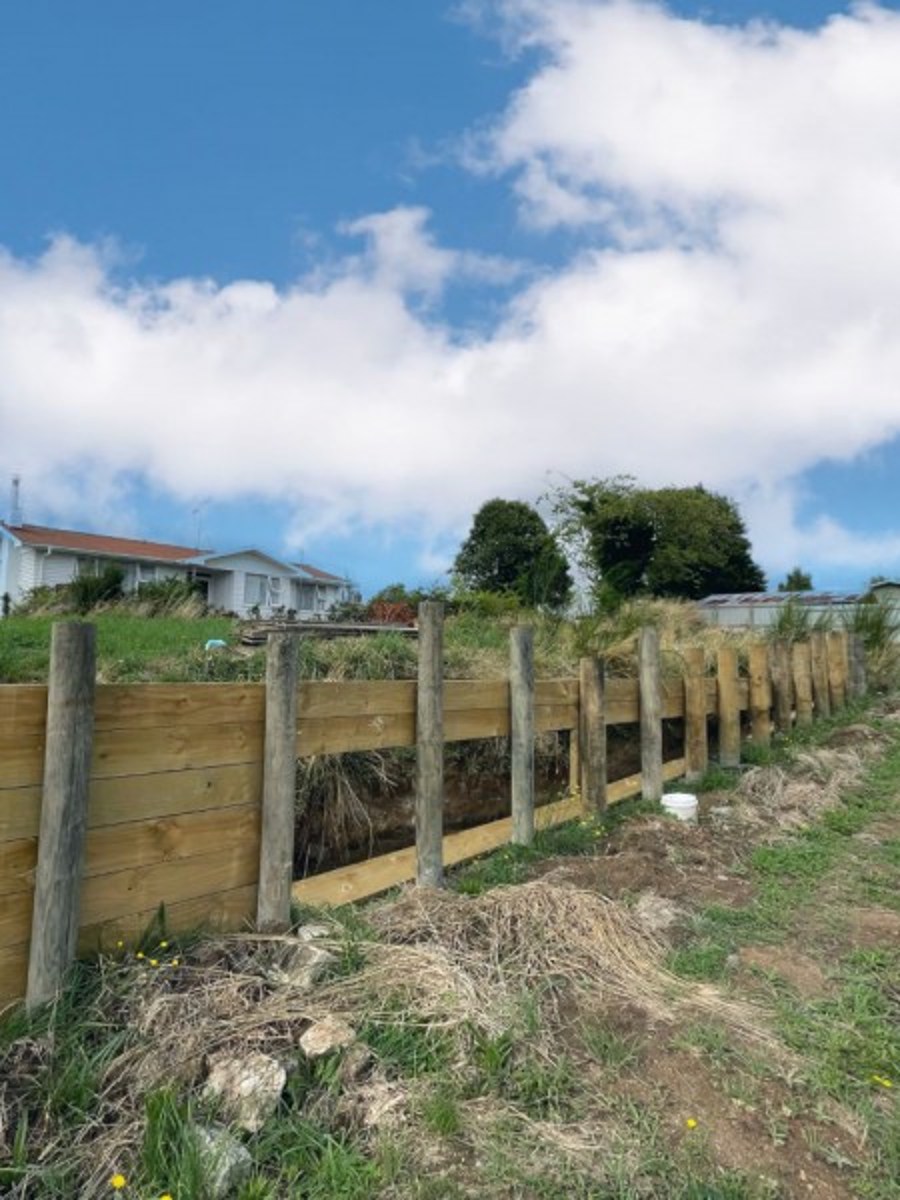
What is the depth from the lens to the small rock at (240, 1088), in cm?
236.3
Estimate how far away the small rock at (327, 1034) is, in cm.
262.8
